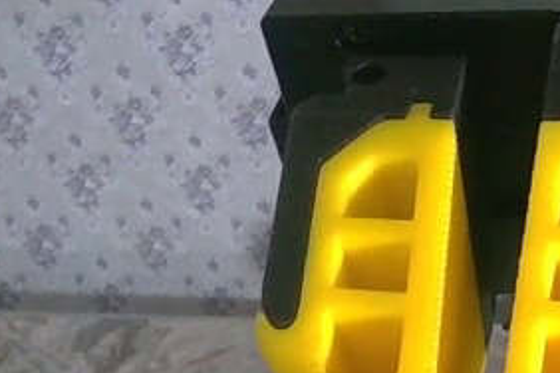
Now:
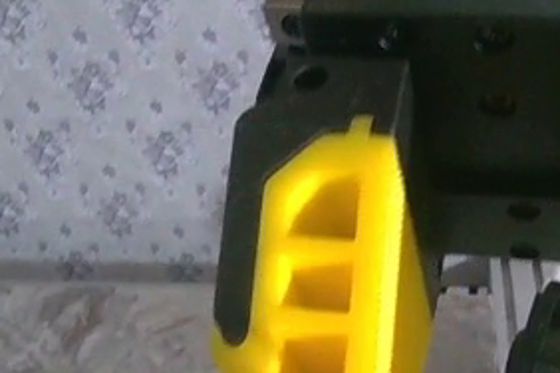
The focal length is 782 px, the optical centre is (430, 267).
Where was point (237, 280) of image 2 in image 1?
moved
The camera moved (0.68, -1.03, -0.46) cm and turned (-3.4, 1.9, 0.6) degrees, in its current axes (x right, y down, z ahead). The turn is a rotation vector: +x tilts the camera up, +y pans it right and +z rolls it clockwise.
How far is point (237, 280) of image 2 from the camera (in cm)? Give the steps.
Same point in image 1: it moved, so can't triangulate
Estimated depth ≈ 11.8 cm
